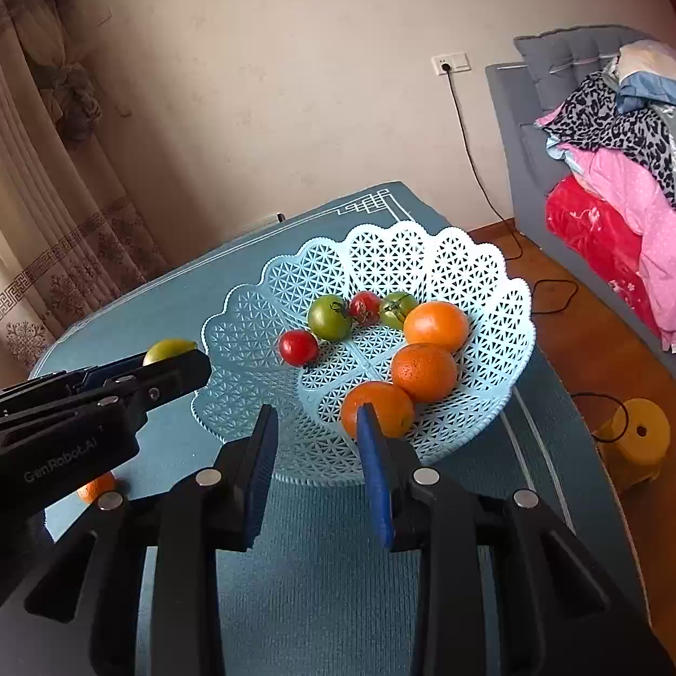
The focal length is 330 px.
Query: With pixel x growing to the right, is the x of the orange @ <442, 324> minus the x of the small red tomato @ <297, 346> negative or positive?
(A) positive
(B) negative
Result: (A) positive
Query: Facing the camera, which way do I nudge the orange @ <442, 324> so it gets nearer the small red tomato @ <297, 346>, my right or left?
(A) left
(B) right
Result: (B) right
